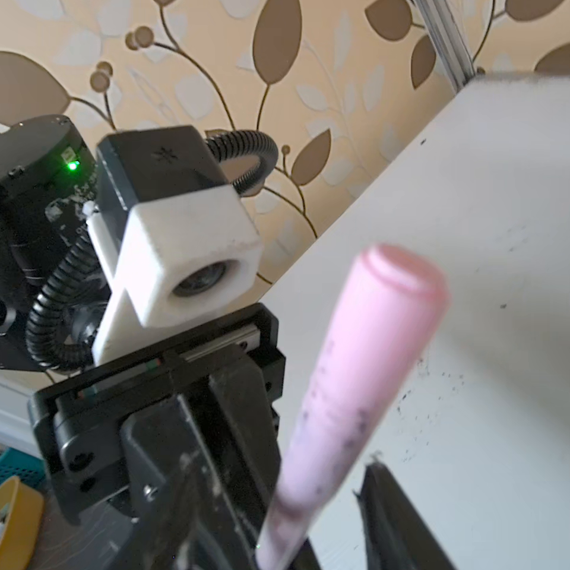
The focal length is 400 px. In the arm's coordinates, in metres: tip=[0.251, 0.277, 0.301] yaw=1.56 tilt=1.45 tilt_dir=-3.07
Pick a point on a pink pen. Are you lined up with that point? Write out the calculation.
Pink pen: pixel (345, 374)
Spot straight below the gripper: (275, 488)
Error right in the picture: about 0.036 m
Error up in the picture: about -0.008 m (measured in the arm's xy plane; from this camera angle, the point appears above the landing spot)
Picture right, in the arm's axes = (cos(yaw), sin(yaw)) = (cos(1.56), sin(1.56)) = (0.011, 1.000)
Picture up, in the arm's axes = (-sin(yaw), cos(yaw)) = (-1.000, 0.011)
Move = error right * picture right + error up * picture up = 0.036 * (0.011, 1.000) + (-0.008) * (-1.000, 0.011) = (0.008, 0.036) m
Target = tip + move = (0.251, 0.277) + (0.008, 0.036) = (0.259, 0.313) m
Distance to move = sqrt(0.008^2 + 0.036^2) = 0.037 m
Lined up (within 0.02 m)? 0.037 >= 0.02, so no
